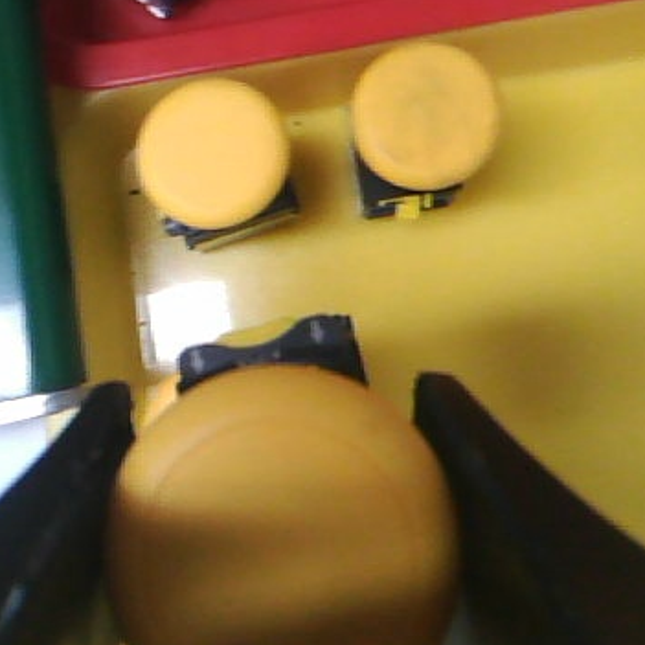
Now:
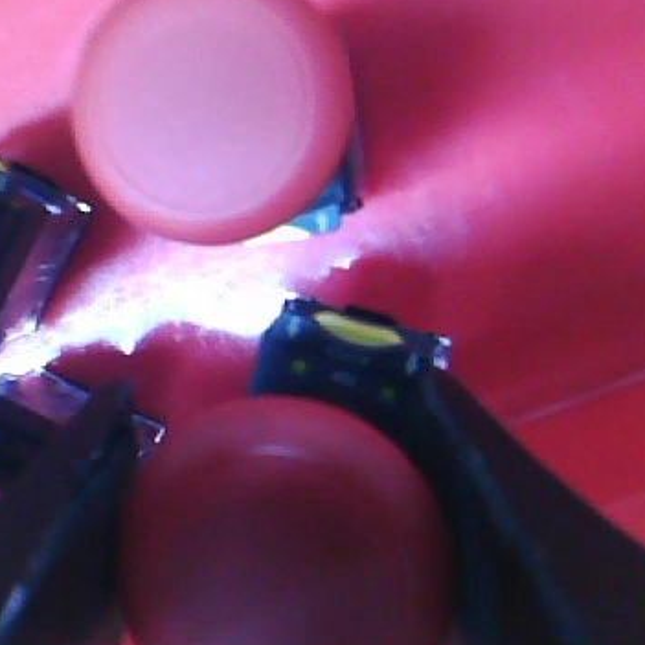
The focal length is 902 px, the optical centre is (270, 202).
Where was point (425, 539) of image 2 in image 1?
on the gripper
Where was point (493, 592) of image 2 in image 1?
on the gripper
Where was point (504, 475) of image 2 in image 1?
on the gripper
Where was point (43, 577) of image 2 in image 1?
on the gripper
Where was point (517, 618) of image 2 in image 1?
on the gripper
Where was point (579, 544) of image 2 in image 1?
on the gripper
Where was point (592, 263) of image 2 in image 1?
out of view
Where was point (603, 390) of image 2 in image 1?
out of view
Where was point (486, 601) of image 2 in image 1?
on the gripper
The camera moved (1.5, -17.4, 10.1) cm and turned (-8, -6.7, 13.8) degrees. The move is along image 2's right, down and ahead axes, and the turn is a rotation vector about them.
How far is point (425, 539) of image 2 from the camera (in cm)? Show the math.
In image 1: it moves with the camera, so can't triangulate
Depth by eye ≈ 9.0 cm
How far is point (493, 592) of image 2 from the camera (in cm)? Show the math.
In image 1: it moves with the camera, so can't triangulate
Depth by eye ≈ 8.0 cm
